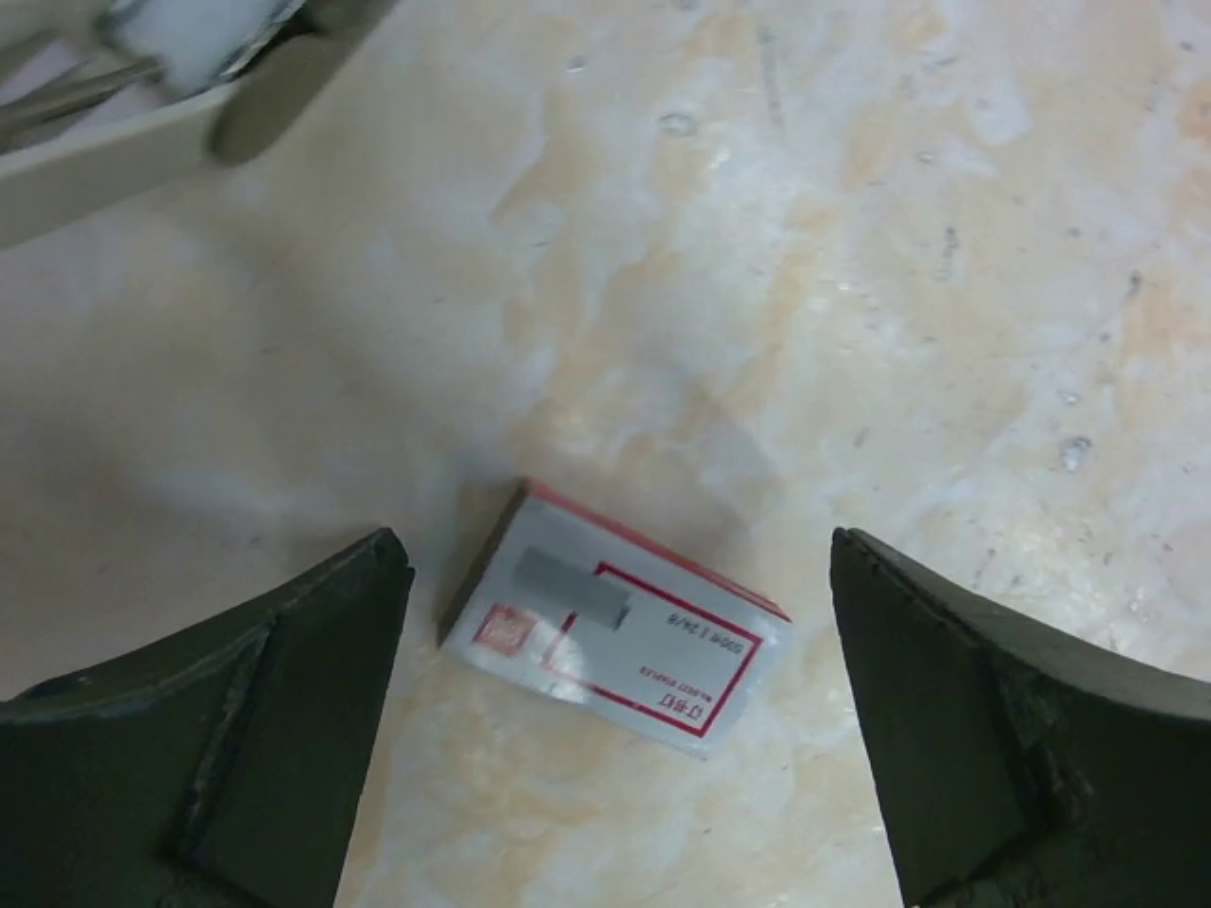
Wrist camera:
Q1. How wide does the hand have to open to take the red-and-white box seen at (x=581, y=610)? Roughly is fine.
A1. 4 cm.

